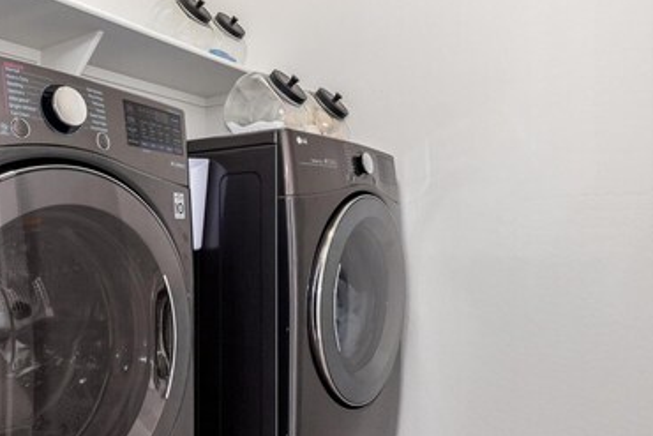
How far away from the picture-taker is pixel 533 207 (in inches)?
62.8

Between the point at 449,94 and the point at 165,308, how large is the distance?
1149 millimetres

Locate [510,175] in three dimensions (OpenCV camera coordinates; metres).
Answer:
(0.53, -0.12, 1.63)

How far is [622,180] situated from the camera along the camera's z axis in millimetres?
1496

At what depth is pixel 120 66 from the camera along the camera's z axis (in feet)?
5.58

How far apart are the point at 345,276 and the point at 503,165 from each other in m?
0.60

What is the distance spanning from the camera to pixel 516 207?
162 cm

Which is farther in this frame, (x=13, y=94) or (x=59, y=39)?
(x=59, y=39)

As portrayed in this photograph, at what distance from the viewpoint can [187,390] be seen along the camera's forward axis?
3.40 ft

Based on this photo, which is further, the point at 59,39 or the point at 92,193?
the point at 59,39

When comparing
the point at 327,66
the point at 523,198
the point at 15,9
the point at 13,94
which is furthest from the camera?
the point at 327,66

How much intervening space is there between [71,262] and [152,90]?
122 centimetres

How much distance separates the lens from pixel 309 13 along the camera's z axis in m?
1.96

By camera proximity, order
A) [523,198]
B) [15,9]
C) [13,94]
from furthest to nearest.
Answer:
[523,198] > [15,9] > [13,94]

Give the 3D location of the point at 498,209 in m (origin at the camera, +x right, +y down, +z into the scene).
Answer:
(0.50, -0.03, 1.64)

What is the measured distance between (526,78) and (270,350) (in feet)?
3.53

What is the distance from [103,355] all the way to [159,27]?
143 cm

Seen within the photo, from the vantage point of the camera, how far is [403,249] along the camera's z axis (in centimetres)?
173

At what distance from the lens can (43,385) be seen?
789mm

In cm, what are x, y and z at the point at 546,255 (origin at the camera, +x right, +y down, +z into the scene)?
(61, 11, 158)

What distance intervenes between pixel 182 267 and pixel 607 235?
3.74 feet

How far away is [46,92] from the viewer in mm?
805

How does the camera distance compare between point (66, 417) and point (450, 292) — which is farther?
point (450, 292)
